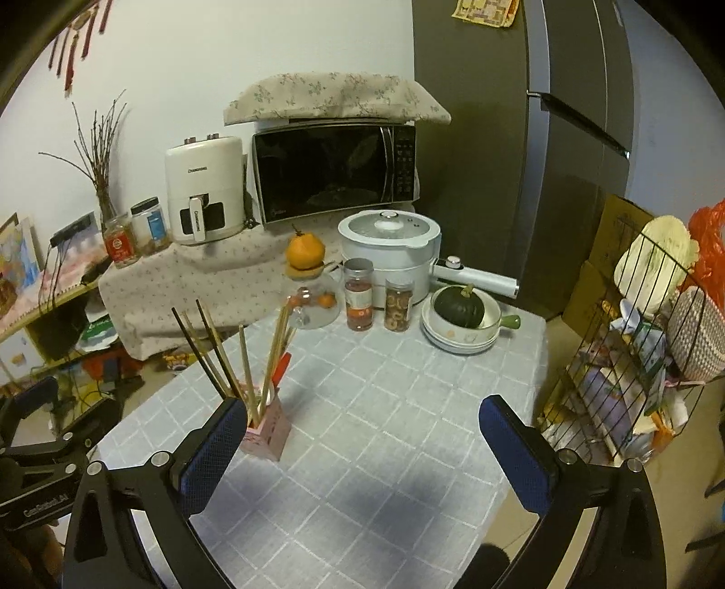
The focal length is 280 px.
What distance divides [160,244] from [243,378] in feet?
1.649

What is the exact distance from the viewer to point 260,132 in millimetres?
523

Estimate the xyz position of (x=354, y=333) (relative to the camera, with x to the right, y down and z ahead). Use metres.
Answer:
(-0.021, 0.033, 0.599)

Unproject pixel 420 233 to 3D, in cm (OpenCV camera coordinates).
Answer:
(12.4, -18.7, 58.8)

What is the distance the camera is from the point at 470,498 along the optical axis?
1.029ft

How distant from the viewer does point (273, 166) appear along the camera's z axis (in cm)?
58.5

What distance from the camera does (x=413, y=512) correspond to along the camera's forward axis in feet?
1.008

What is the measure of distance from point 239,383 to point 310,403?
13.7cm

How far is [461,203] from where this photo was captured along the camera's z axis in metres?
0.850

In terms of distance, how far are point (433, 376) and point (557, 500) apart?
0.463 m

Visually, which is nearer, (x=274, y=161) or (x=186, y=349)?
(x=274, y=161)

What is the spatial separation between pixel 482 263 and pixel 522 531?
79.6 cm

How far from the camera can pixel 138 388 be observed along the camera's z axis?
746mm

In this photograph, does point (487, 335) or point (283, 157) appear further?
point (283, 157)

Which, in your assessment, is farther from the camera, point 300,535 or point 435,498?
point 435,498

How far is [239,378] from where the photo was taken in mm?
494

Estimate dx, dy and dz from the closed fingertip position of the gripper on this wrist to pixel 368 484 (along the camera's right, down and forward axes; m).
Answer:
(0.005, 0.198, 0.215)

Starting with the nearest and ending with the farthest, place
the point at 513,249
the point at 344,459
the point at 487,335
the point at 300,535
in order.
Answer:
the point at 300,535 → the point at 344,459 → the point at 487,335 → the point at 513,249

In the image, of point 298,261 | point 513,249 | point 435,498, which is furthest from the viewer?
point 513,249

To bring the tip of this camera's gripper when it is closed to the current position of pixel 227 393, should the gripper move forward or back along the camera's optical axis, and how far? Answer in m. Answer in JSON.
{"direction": "forward", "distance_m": 0.211}

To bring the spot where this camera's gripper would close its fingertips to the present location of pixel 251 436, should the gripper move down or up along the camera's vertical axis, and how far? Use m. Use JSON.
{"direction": "down", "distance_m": 0.115}

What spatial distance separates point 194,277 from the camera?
2.270 ft

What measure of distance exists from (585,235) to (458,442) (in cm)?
93.1

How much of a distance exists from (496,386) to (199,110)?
3.775ft

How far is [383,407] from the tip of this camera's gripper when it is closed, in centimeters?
34.3

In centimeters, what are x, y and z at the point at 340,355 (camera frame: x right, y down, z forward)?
(-4.6, 7.3, 54.7)

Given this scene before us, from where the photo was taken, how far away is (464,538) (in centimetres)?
26.7
